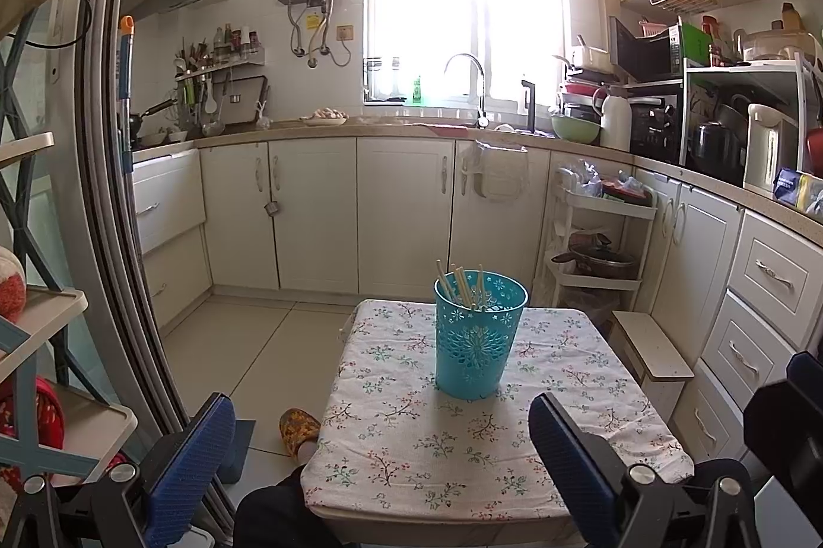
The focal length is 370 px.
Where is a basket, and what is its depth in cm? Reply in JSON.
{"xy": [472, 340], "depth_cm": 45.6}
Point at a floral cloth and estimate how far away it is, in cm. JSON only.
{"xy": [403, 450], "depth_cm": 42.3}
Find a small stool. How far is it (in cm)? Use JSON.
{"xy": [637, 340], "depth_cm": 91.2}
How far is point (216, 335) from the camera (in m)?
1.397
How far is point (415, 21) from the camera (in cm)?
151.5
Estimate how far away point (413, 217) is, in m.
1.394
